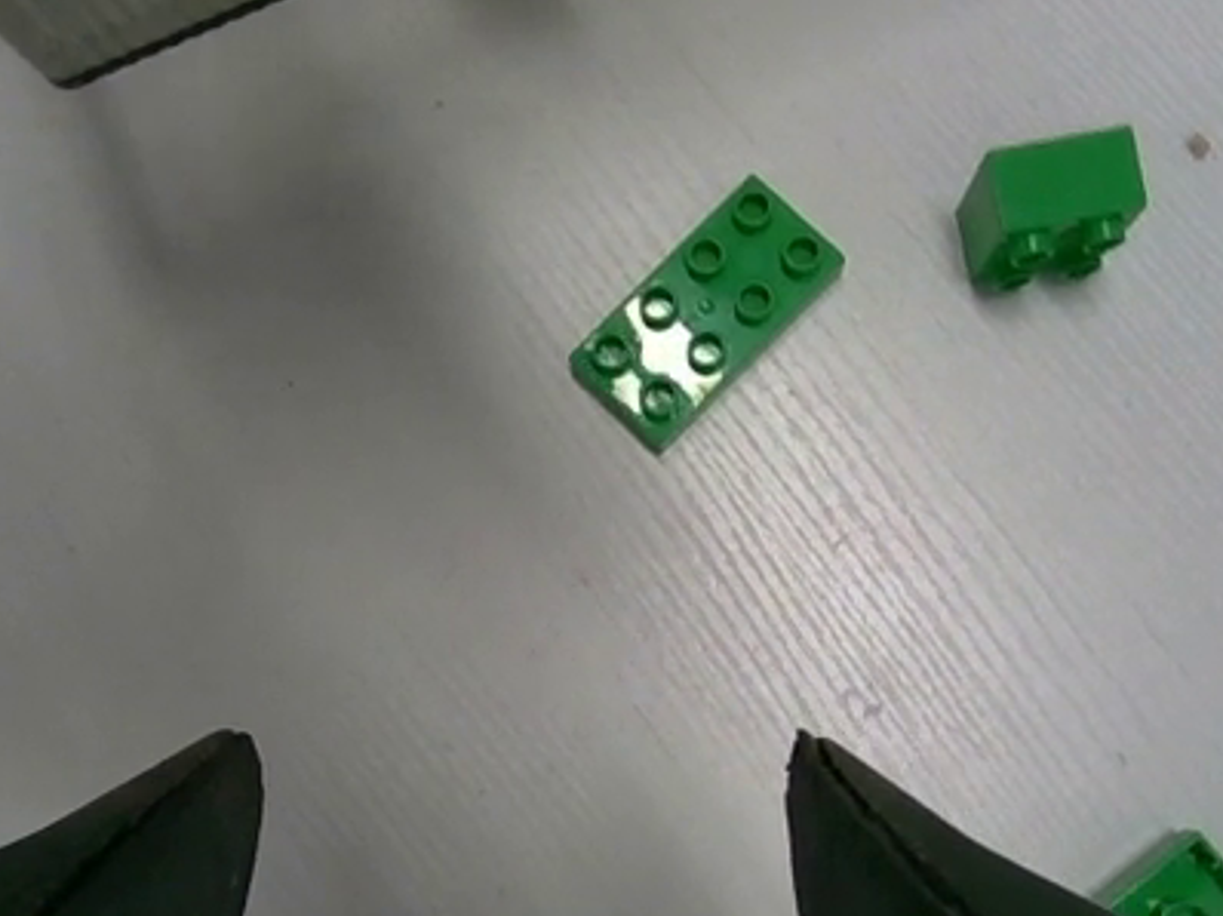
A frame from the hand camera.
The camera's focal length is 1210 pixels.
If the small green brick at (x=1052, y=207) started tipping sideways toward the flat dark green brick at (x=711, y=311), which side of the small green brick at (x=1052, y=207), left or right as the camera sees it, would need a brace? Answer: left
If I stand where the camera is, which way do I move my hand to go from the small green brick at (x=1052, y=207) to the flat dark green brick at (x=711, y=311), left or right? Answer: left
